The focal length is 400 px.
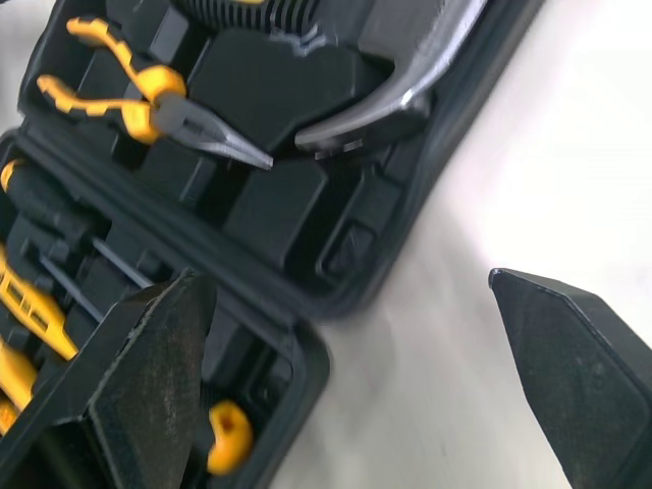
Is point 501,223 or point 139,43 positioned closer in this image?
point 501,223

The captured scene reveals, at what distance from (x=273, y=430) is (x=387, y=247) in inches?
2.96

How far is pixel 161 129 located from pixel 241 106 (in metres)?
0.041

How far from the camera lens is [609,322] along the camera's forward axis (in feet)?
0.216

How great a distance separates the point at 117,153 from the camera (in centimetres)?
19.0

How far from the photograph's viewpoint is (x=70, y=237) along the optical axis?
194 millimetres

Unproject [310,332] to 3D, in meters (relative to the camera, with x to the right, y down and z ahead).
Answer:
(-0.005, 0.031, 0.144)

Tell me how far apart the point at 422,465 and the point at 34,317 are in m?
0.194

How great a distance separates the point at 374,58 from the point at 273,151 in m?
0.049

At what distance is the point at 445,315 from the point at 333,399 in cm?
5.3

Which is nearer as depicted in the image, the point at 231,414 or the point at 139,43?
the point at 231,414

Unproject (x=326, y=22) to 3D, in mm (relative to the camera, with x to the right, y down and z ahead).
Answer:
(1, -84, 149)

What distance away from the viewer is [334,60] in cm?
14.3

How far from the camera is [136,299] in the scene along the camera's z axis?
2.87 inches

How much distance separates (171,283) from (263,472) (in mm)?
93

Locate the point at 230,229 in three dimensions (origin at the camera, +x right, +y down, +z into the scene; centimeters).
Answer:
(-3.7, -0.7, 15.7)

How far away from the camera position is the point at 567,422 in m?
0.071

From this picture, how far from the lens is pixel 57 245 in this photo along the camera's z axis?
198 millimetres

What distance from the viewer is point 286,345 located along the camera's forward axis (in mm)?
139

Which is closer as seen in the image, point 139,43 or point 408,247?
point 408,247

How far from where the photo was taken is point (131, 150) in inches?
7.52
